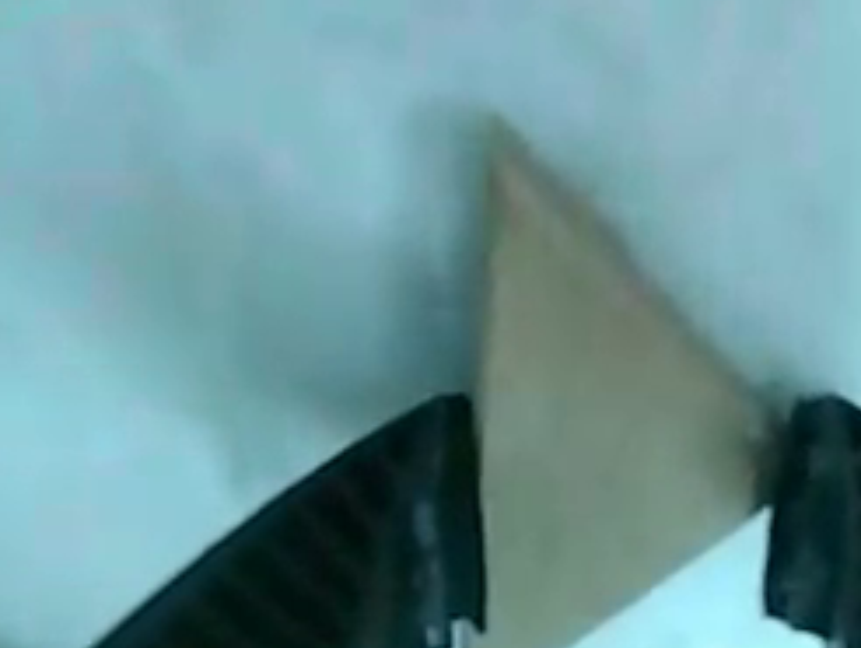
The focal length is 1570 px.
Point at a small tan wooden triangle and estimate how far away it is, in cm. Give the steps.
Pixel: (579, 425)
Endpoints: (476, 421), (770, 433)
Span in the image = sqrt((770 - 476)^2 + (433 - 421)^2) = 294 px
Physical span ≈ 2.2 cm
Distance = focal length * physical span / span in the image = 1570 * 2.2 / 294 = 11.7 cm
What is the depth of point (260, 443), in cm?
12.4
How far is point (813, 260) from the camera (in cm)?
11.8
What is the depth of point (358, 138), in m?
0.114
